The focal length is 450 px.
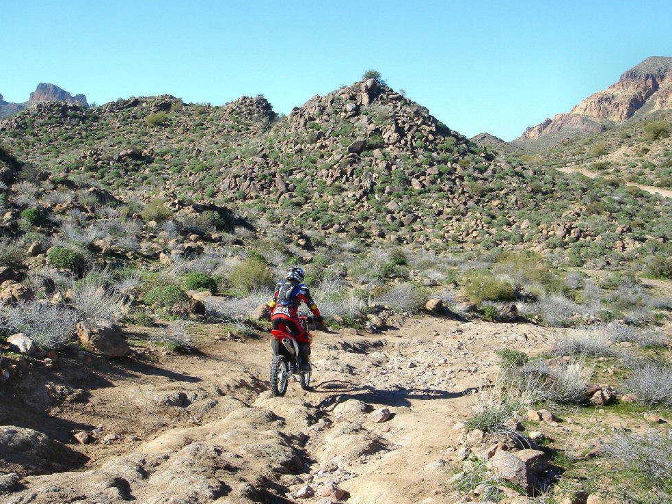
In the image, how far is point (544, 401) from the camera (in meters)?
6.04

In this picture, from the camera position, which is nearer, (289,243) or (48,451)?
(48,451)

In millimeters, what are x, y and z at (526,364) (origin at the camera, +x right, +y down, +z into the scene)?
(3054, 1801, 7246)

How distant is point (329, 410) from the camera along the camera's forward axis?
6154 millimetres

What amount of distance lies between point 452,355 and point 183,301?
5786mm

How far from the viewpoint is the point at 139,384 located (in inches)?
243

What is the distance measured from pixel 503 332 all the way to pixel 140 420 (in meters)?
9.26

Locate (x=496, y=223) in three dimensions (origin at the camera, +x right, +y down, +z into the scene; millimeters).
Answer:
(10103, -1761, 28429)

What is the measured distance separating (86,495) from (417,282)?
15.2 meters

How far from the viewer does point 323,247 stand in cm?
2389

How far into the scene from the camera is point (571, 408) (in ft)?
19.4

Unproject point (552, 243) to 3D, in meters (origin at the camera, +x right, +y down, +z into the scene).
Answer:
(12.05, -0.46, 25.14)

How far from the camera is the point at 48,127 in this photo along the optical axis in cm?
4548

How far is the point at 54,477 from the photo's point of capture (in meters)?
3.51

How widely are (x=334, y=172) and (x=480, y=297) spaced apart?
21010 millimetres

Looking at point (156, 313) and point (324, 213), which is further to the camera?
point (324, 213)

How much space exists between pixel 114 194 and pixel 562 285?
91.0ft

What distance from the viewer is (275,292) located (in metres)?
6.49

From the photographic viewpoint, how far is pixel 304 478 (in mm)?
4236

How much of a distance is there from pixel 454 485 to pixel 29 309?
632cm

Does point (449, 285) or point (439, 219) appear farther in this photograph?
point (439, 219)

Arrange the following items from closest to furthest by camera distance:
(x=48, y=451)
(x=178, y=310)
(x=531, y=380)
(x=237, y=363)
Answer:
(x=48, y=451) → (x=531, y=380) → (x=237, y=363) → (x=178, y=310)

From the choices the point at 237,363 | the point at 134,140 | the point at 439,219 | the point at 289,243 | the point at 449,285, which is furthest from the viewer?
the point at 134,140
